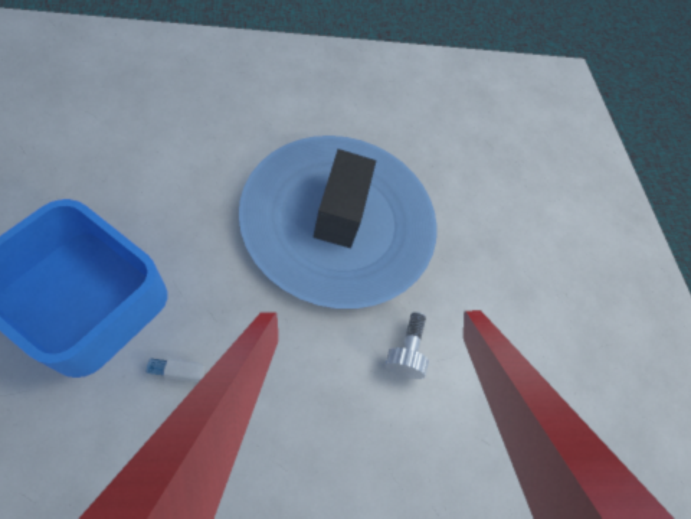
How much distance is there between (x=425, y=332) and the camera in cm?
45.2

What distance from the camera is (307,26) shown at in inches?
72.22

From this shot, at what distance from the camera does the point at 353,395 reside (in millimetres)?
414

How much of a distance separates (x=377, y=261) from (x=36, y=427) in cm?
32.4

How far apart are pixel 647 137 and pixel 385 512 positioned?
2.10 metres

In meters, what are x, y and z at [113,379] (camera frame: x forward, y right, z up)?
(0.388, -0.195, -0.101)

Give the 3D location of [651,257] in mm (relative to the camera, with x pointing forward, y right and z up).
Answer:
(543, 376, 3)

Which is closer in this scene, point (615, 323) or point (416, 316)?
point (416, 316)

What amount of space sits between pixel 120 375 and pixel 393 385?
239 mm

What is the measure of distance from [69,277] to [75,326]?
48 millimetres

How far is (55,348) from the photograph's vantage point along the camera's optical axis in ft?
1.28

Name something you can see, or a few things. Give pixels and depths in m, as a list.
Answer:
- plug [176,369]: 0.386 m
- plate [327,265]: 0.462 m
- bolt [408,355]: 0.399 m
- block [344,198]: 0.436 m
- bin [64,287]: 0.412 m

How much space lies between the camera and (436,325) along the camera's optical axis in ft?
1.50

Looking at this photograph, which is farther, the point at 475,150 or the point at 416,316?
the point at 475,150

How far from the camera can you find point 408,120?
57.3 cm

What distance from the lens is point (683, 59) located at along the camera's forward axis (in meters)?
2.19

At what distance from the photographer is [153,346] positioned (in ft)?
1.33
